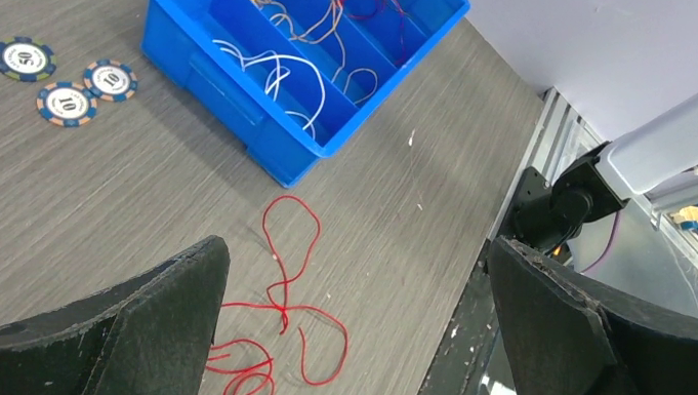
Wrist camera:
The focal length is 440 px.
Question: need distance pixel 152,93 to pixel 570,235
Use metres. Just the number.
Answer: 0.470

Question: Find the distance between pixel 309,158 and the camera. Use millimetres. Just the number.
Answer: 383

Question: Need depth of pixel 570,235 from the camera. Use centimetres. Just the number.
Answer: 50.7

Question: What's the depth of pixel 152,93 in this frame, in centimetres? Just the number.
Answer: 40.5

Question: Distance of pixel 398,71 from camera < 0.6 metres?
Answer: yes

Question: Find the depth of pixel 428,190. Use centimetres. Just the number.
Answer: 52.8

